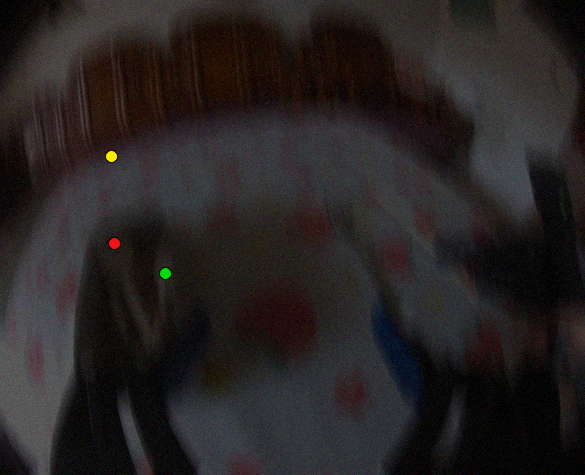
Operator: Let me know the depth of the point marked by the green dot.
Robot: about 21.7 cm
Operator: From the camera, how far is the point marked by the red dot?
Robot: about 21.6 cm
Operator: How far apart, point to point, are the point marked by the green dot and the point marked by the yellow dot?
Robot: about 102.0 cm
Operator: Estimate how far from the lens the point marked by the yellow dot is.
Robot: about 75.2 cm
